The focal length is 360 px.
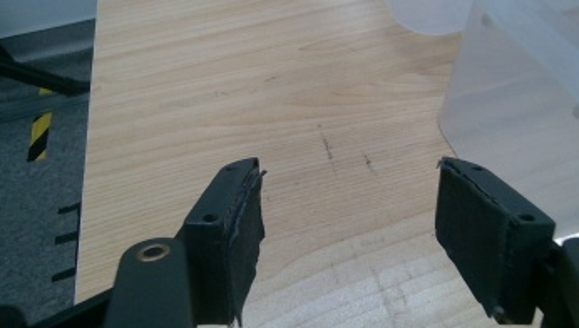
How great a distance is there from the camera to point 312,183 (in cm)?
21.5

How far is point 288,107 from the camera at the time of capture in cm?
25.2

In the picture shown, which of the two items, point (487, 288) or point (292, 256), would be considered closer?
point (487, 288)

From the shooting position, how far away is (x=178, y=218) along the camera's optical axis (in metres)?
0.210

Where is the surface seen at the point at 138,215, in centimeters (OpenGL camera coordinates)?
(-8.6, -2.9, -21.4)

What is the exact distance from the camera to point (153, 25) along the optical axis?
1.058 feet

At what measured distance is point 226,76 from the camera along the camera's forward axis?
276mm

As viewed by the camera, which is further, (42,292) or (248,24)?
(42,292)

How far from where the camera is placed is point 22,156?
1.065 metres

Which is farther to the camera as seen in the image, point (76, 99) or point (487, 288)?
point (76, 99)

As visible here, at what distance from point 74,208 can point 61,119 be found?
0.346 m

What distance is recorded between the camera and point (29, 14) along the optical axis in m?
1.248

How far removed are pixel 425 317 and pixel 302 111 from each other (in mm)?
146

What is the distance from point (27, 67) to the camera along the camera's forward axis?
1.094 m

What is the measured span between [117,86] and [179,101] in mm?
55

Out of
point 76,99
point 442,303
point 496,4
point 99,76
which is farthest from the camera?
point 76,99

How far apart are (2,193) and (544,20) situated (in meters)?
1.223

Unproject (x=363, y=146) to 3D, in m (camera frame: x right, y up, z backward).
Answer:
(0.047, 0.011, -0.226)

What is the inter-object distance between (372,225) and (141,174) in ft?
0.469

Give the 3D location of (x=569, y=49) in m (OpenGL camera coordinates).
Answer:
(0.096, 0.039, -0.117)

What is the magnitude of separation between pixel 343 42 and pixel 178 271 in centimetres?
25.9

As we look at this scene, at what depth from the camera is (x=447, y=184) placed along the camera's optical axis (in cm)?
10.0

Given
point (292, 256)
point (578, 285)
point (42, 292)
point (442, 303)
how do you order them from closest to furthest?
point (578, 285) < point (442, 303) < point (292, 256) < point (42, 292)
